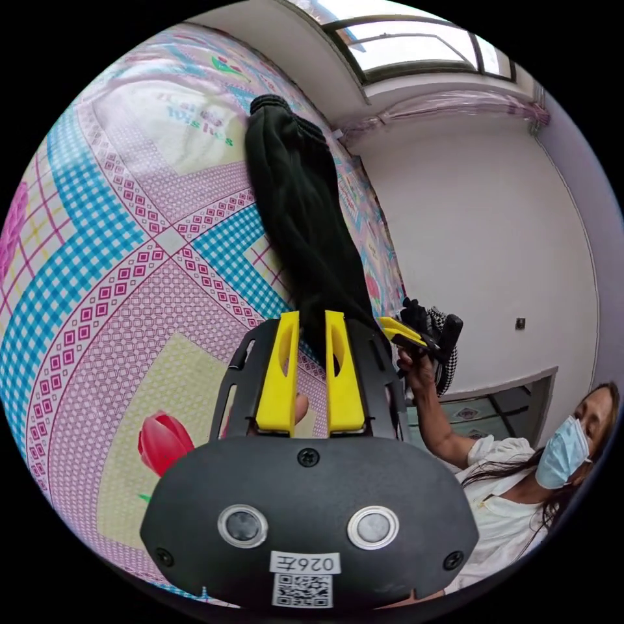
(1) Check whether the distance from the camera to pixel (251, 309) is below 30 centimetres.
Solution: Yes
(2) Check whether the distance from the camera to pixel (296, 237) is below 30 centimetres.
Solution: Yes
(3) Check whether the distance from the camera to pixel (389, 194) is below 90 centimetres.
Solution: No
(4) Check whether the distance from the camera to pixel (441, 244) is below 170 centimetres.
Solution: Yes
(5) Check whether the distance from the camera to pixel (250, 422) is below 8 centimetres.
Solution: Yes
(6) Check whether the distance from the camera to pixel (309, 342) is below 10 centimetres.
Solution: No
